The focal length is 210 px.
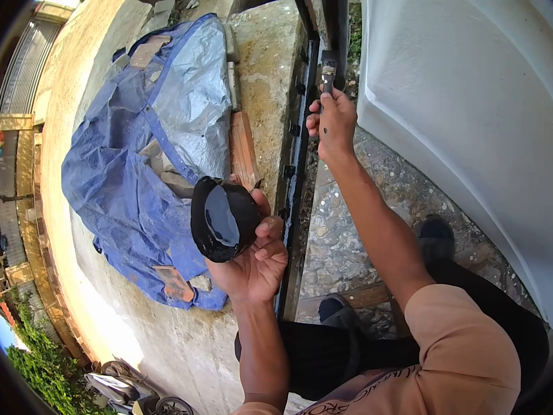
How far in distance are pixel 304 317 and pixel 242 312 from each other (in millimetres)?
508

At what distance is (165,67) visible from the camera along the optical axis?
0.62m

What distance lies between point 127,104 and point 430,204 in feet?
3.76

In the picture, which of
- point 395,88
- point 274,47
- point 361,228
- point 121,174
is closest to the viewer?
point 395,88

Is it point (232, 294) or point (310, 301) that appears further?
point (310, 301)

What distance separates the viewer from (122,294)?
4.329 feet

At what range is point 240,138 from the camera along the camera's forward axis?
65.2 cm

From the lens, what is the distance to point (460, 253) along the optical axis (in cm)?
42.2

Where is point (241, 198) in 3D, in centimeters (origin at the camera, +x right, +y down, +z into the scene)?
(-3.5, -0.9, 21.0)

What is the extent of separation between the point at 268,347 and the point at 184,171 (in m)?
0.53

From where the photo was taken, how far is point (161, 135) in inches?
24.93

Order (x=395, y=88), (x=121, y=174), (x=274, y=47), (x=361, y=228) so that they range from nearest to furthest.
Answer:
(x=395, y=88) → (x=361, y=228) → (x=274, y=47) → (x=121, y=174)

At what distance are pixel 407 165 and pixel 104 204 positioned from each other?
3.581 ft

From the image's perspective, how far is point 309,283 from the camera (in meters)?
0.65

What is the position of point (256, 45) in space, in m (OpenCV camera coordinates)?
(-0.088, -0.599, 0.622)

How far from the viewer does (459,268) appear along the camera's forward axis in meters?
0.31

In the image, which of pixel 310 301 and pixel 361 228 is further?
pixel 310 301

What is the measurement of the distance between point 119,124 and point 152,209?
386 millimetres

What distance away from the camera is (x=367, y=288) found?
56.5 cm

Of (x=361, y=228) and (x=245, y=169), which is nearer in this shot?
(x=361, y=228)

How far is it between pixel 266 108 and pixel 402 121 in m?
0.46

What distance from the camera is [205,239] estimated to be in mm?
246

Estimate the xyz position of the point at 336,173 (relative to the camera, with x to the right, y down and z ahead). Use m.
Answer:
(0.090, -0.051, 0.307)
